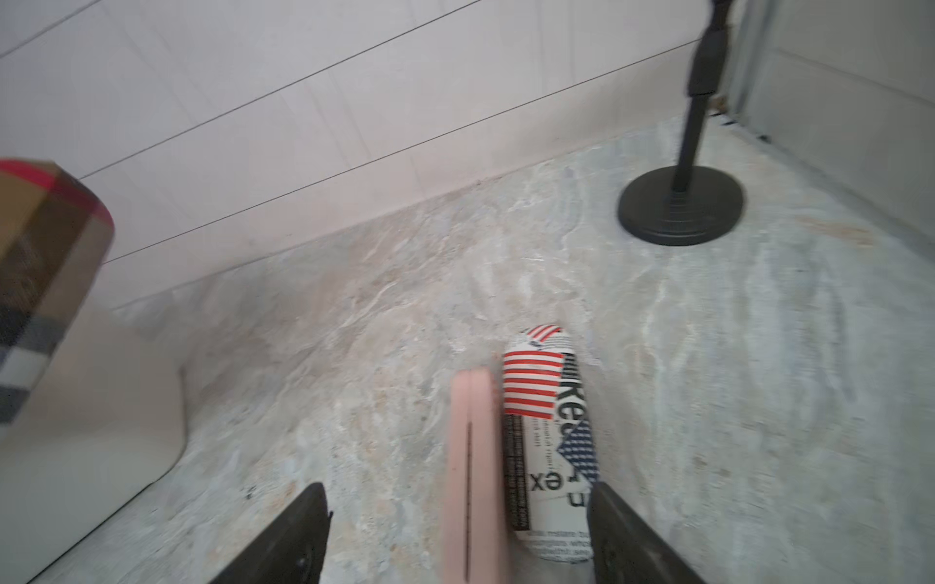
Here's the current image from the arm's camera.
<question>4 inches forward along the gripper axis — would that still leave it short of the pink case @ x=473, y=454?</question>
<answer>no</answer>
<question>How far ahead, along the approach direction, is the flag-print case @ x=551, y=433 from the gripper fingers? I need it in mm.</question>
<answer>Close to 103 millimeters.</answer>
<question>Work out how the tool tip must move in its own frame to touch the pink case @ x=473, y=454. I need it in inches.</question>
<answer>Shift 0.4 inches right, 2.9 inches down and 3.1 inches forward.</answer>
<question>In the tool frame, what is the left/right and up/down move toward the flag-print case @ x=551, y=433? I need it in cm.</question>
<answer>Shift 6.6 centimeters right and 8.3 centimeters down.</answer>
